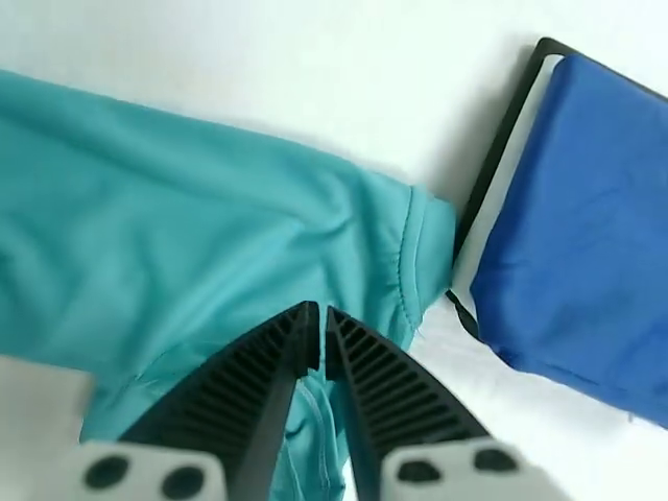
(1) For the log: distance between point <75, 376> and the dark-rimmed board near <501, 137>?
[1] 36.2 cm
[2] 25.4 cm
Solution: 2
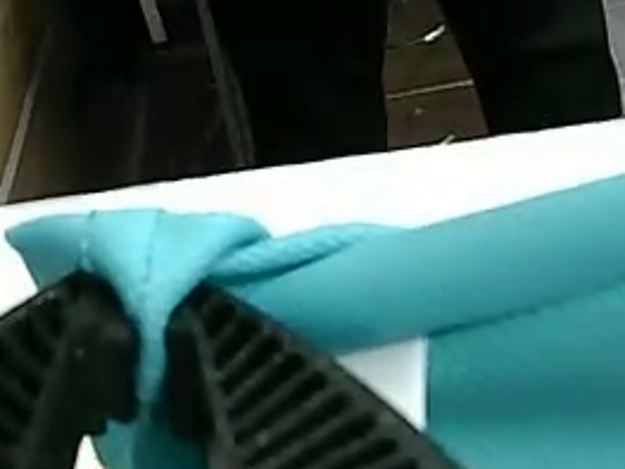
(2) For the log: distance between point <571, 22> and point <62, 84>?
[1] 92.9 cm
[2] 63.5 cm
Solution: 1
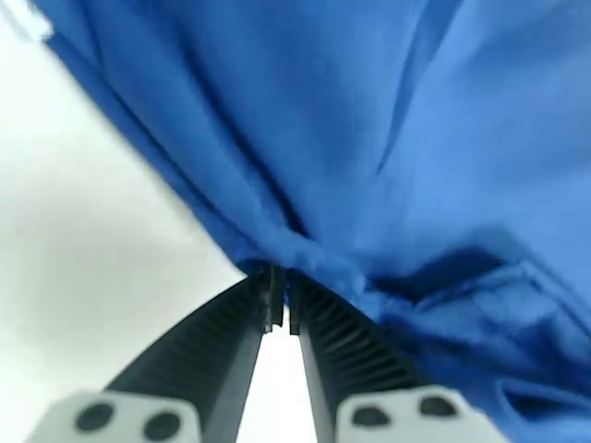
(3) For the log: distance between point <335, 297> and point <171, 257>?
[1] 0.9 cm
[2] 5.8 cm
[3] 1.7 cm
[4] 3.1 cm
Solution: 2
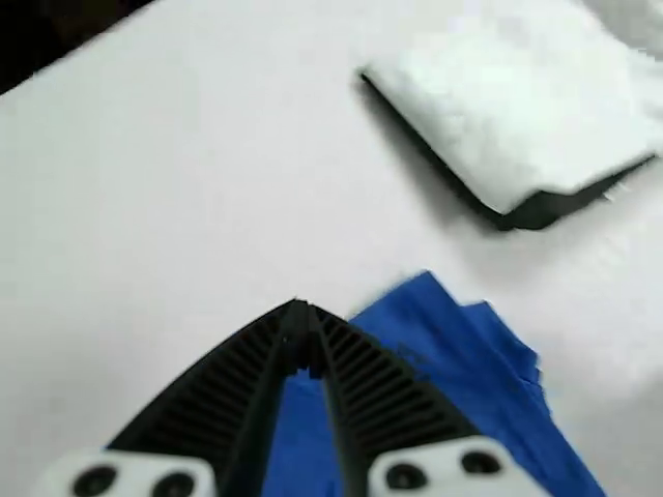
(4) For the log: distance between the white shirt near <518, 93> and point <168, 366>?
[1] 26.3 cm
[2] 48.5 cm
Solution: 1
